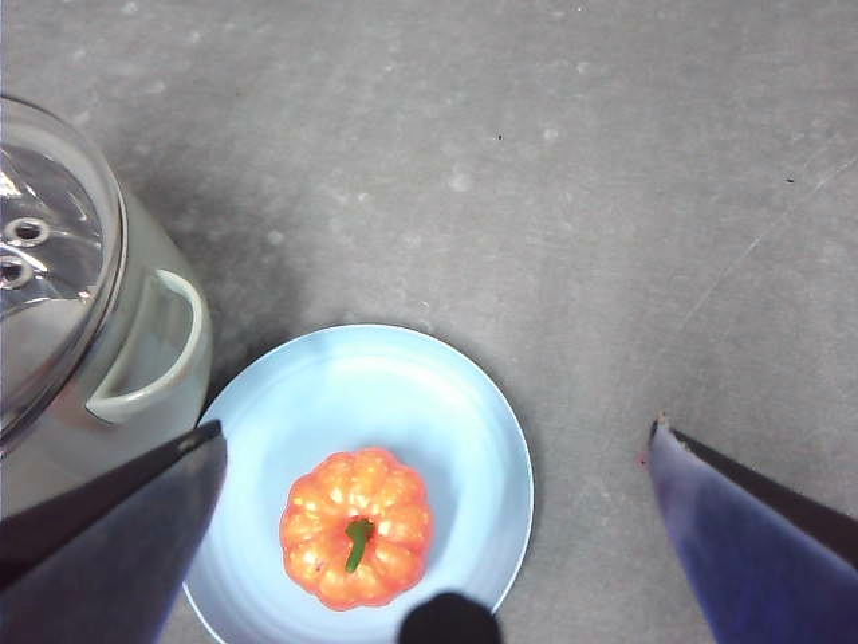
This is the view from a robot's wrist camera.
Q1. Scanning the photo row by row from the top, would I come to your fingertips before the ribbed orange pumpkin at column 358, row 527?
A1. yes

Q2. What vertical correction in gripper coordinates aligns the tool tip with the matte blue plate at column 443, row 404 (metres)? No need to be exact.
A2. down: 0.11 m

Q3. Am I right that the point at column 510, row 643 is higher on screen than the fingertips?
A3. no

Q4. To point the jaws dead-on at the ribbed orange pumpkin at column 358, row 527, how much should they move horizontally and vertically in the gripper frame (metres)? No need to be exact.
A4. left: 0.04 m, then down: 0.13 m

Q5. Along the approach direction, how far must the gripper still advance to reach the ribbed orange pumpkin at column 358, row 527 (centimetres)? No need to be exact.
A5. 12 cm

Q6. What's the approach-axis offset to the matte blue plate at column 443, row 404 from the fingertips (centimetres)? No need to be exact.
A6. 22 cm

